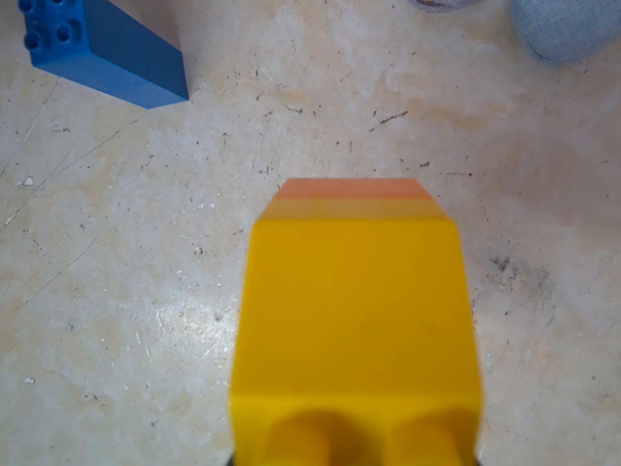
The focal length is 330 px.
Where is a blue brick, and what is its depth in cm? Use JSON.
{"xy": [88, 43], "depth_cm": 15.3}
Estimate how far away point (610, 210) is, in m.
0.20
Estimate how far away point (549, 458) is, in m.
0.21
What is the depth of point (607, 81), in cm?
19.9
